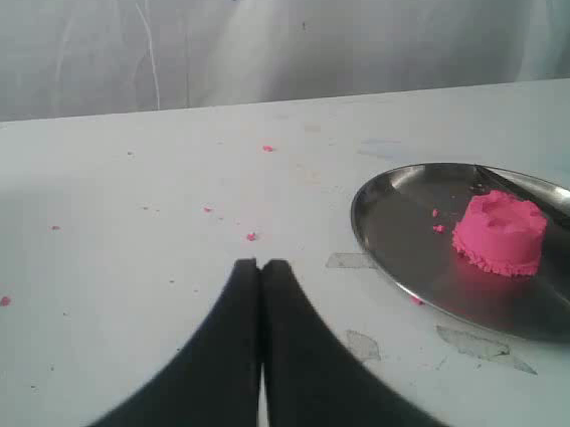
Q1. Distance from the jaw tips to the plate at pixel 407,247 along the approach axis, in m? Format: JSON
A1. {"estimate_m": 0.264}

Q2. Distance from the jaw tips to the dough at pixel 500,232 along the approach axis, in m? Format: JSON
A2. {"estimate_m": 0.252}

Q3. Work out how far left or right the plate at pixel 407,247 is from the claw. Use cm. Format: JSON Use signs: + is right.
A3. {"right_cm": 12.6}

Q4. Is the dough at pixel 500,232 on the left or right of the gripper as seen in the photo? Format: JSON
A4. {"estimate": "right"}

